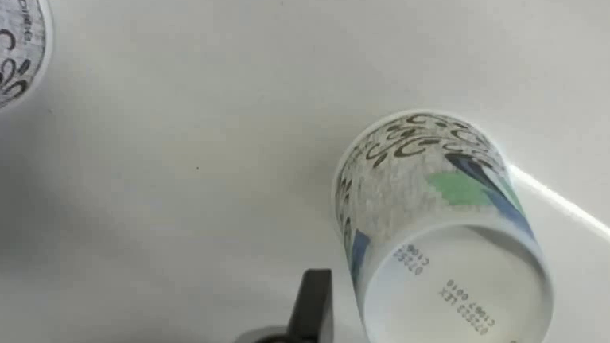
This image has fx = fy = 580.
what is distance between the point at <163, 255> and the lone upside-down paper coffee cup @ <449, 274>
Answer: About 175 mm
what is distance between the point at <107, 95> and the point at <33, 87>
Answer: About 32 mm
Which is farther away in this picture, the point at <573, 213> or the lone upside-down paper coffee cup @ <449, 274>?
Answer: The point at <573, 213>
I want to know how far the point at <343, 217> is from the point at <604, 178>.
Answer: About 133 mm
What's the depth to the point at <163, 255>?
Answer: About 307 mm
